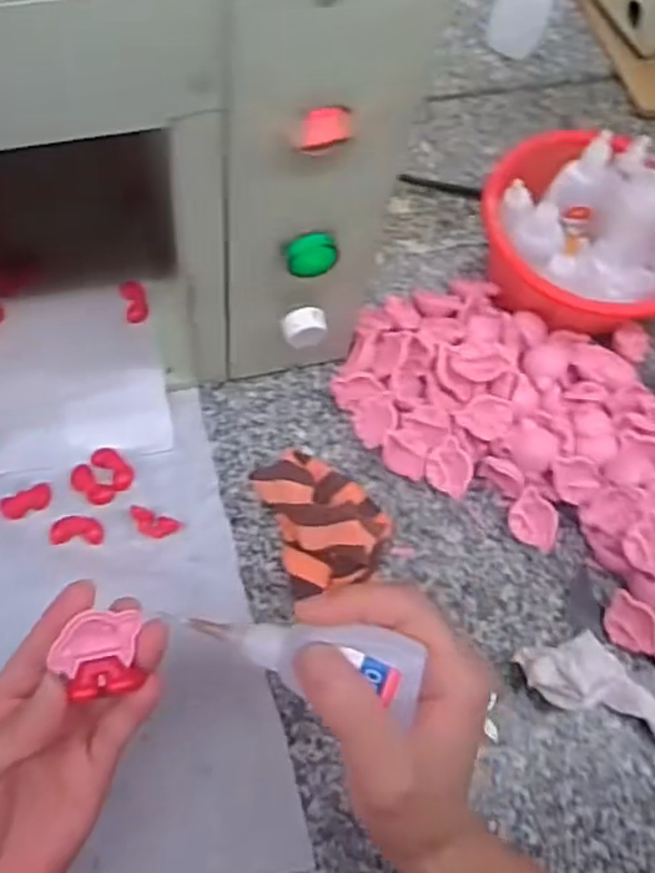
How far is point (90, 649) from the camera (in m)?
0.304
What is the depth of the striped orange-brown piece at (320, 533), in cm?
46.4
